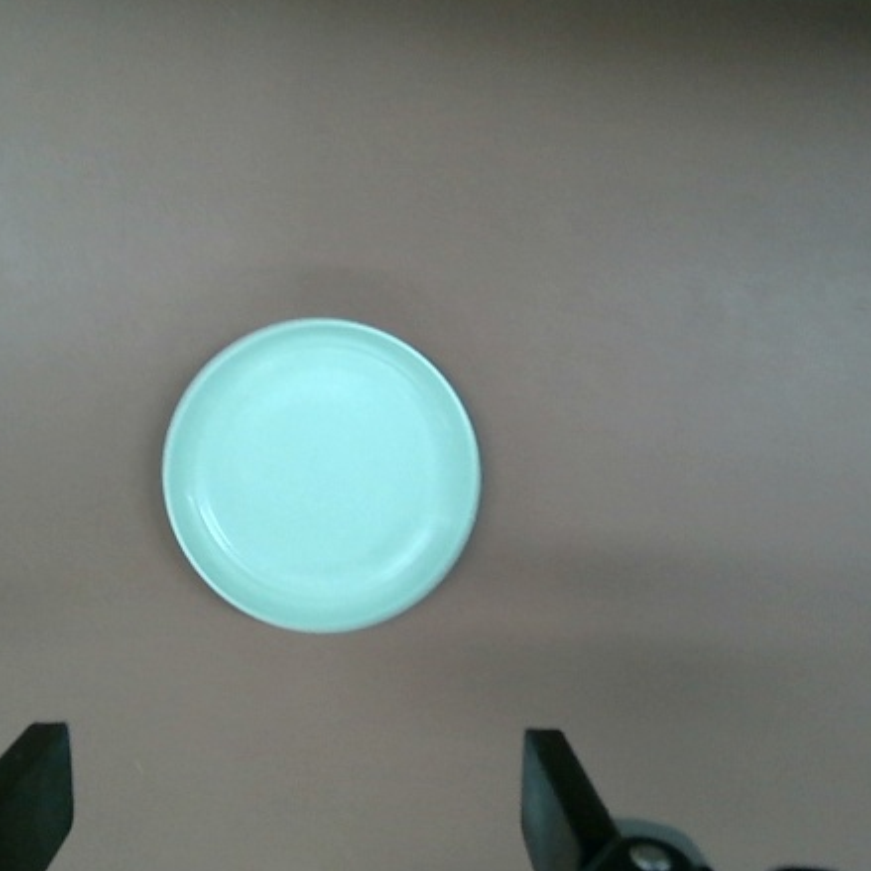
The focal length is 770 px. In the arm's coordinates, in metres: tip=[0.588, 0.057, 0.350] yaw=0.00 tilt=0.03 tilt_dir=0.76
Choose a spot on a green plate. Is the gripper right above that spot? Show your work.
Green plate: pixel (320, 475)
Going straight down, the gripper lands at: (320, 507)
Gap right in the image ≈ 0.001 m
Gap up in the image ≈ 0.021 m
Image right, in the arm's axes = (cos(yaw), sin(yaw)) = (cos(0.00), sin(0.00)) = (1.000, 0.000)
Image up, in the arm's axes = (-sin(yaw), cos(yaw)) = (0.000, 1.000)
Move = gap right * image right + gap up * image up = 0.001 * (1.000, 0.000) + 0.021 * (0.000, 1.000) = (0.001, 0.021) m
Goal = tip + move = (0.588, 0.057) + (0.001, 0.021) = (0.589, 0.078) m
Length of the move = sqrt(0.001^2 + 0.021^2) = 0.021 m
Lined up (within 0.02 m)? 0.021 >= 0.02, so no
